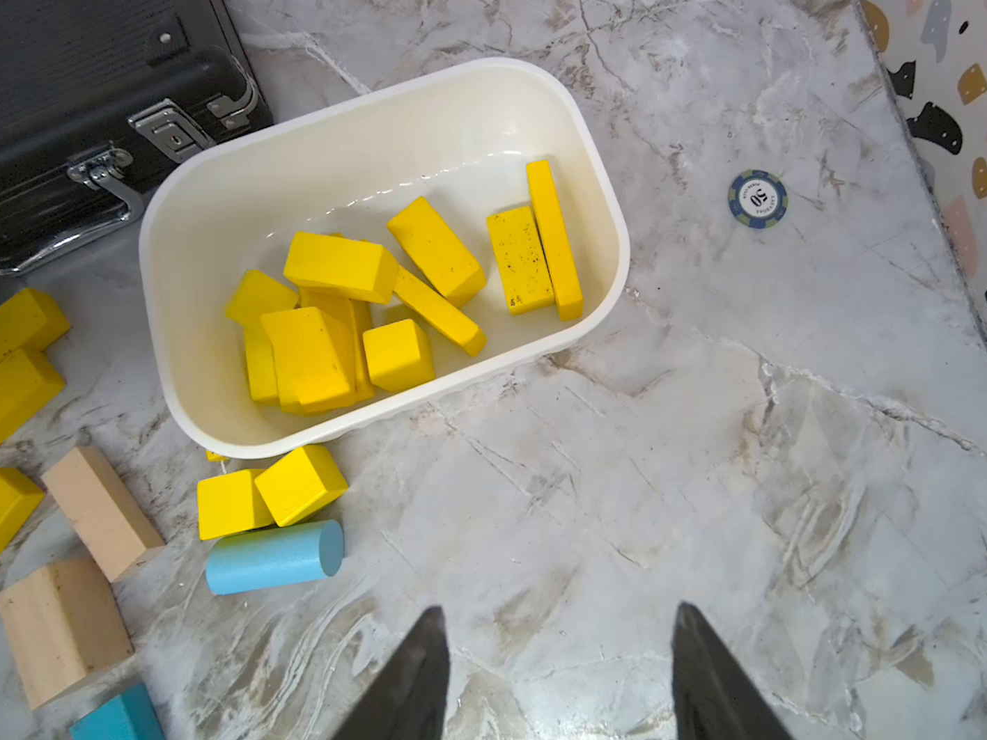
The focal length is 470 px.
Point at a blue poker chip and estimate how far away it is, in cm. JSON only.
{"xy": [759, 200], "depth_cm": 31.9}
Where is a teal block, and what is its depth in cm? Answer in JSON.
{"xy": [118, 737], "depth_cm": 24.5}
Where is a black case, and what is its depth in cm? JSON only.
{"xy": [76, 69], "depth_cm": 26.9}
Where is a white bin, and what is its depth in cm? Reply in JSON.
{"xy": [443, 136], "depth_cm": 29.9}
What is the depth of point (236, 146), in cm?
25.5
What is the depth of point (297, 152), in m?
0.27
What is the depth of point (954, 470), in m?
0.29
